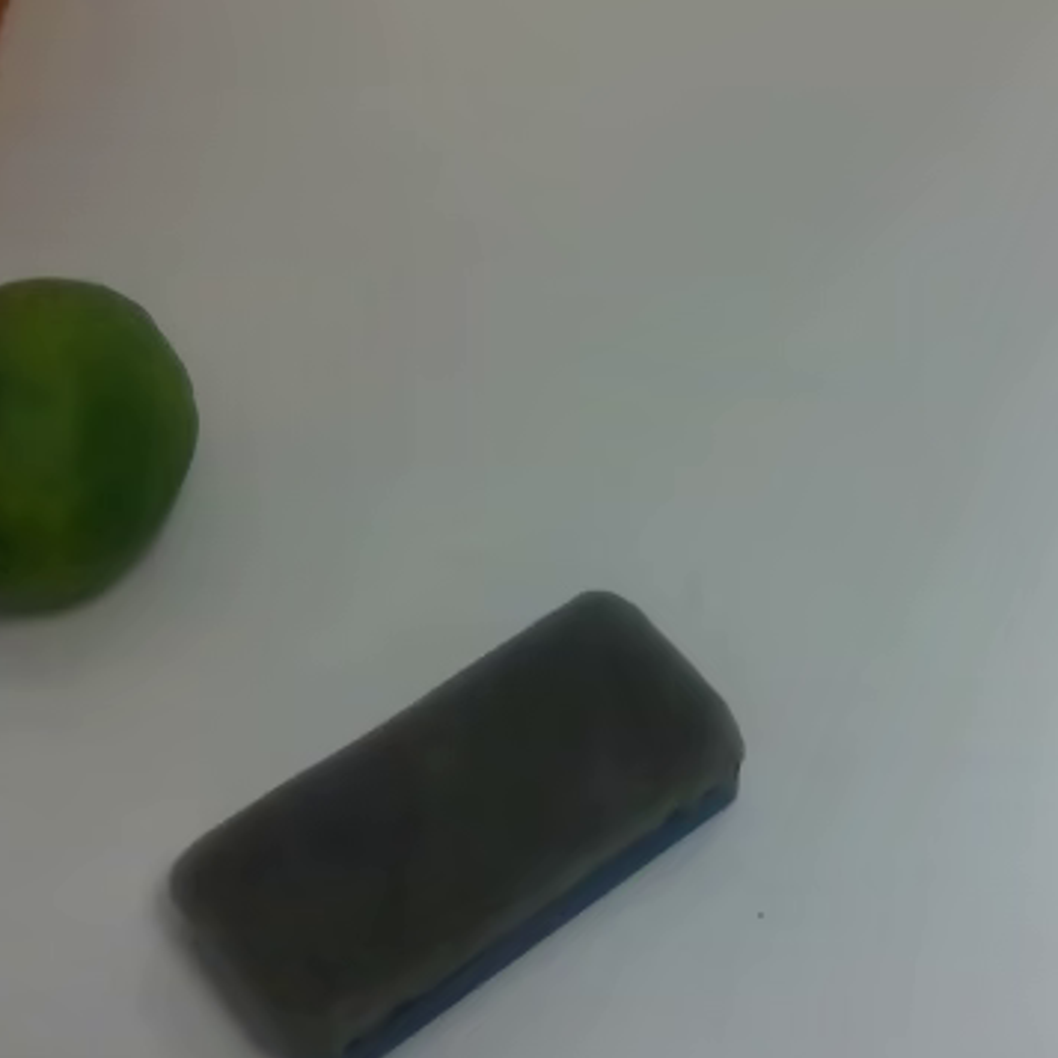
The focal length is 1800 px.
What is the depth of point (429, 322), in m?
0.380
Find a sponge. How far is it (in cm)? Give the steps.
Position in the image: (450, 827)
Opposite edges: (220, 997), (692, 667)
Span in pixels = sqrt((692 - 220)^2 + (997 - 667)^2) = 576 px
Real span ≈ 9.4 cm
Distance = focal length * real span / span in pixels = 1800 * 9.4 / 576 = 29.4 cm
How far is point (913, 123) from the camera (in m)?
0.427
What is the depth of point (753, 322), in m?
0.388
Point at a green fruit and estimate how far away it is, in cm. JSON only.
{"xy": [37, 438], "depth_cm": 30.4}
